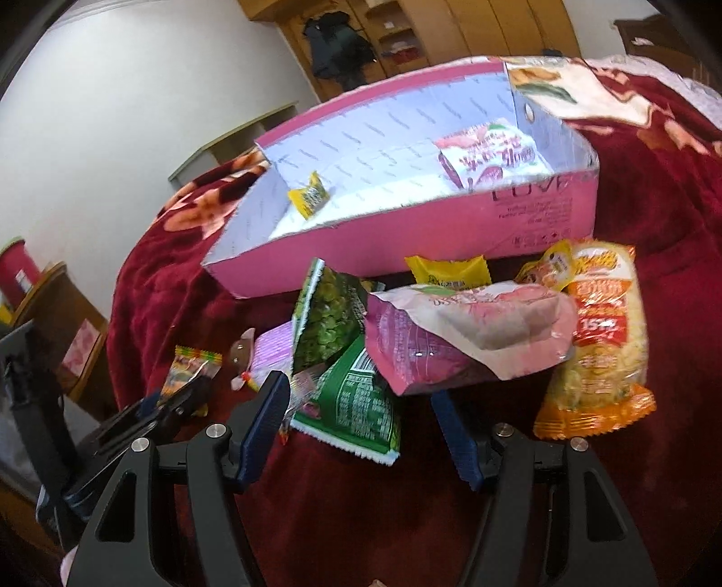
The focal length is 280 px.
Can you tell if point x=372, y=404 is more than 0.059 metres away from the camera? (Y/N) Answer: Y
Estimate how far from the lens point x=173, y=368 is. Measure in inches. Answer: 7.1 inches
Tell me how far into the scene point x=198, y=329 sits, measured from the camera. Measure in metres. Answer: 0.233 metres
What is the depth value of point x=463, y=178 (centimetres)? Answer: 17.0 centimetres
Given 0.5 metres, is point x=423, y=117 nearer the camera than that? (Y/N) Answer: Y
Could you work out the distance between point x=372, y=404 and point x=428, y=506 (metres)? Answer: 0.050 metres
